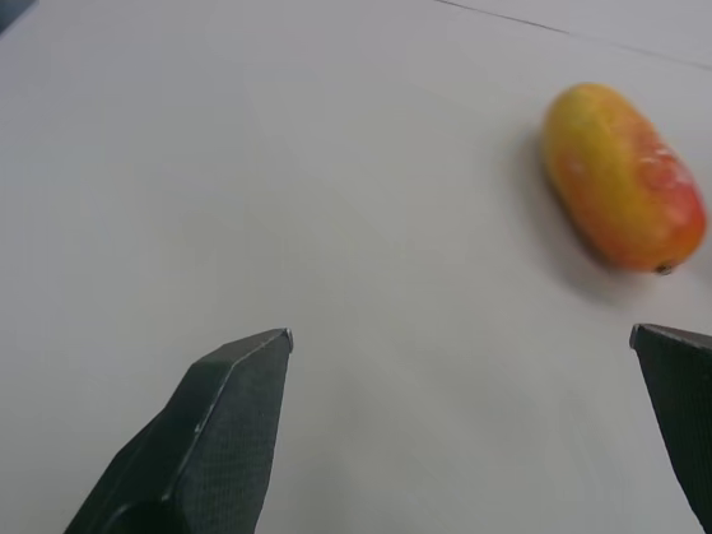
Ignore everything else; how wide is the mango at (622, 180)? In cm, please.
5.2 cm.
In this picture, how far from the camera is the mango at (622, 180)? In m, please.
0.214 m.
